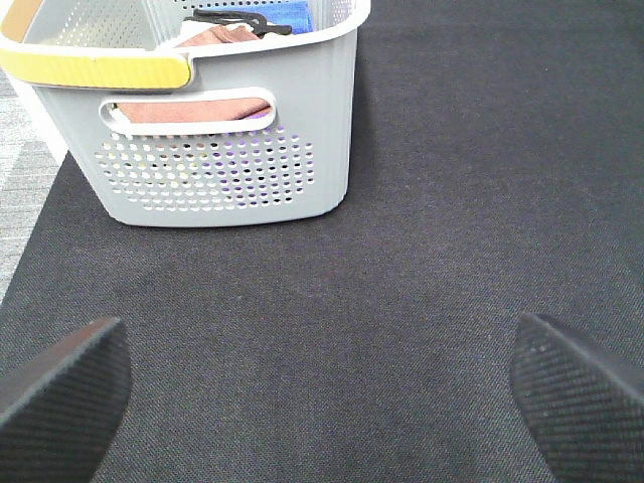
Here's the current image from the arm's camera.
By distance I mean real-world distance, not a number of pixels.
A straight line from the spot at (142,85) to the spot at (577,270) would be 35 cm long.
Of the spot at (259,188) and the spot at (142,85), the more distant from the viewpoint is the spot at (259,188).
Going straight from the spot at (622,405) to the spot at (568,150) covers 46 cm.
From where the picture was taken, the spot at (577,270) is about 41 cm away.
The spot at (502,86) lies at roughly 56 cm from the camera.
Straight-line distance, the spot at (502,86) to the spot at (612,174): 16 cm.
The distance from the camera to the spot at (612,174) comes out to 47 cm.
